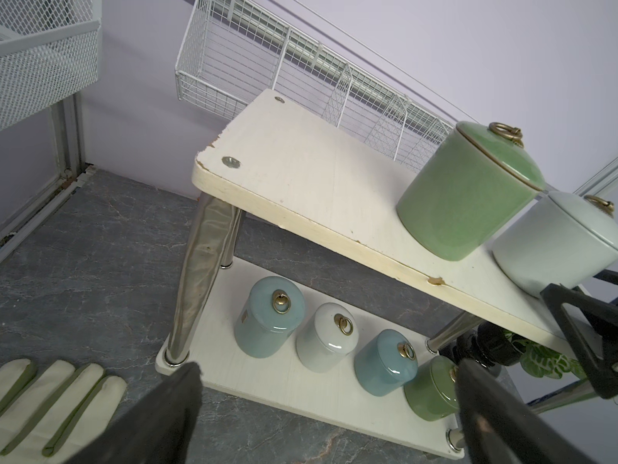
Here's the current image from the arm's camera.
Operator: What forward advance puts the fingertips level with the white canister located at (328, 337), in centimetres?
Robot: 19.9cm
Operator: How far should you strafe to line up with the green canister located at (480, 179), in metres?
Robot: 0.112m right
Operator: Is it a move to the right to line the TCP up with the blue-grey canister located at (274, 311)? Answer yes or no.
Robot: No
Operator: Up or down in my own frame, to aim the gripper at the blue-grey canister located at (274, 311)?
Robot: Down
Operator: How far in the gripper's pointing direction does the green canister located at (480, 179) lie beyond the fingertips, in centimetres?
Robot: 11.8cm
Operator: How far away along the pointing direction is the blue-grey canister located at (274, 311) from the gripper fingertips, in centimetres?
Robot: 19.5cm
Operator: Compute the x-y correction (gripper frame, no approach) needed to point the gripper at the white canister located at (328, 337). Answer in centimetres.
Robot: 0.8cm right, 20.4cm down
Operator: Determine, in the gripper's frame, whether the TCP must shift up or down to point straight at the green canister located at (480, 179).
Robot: Up
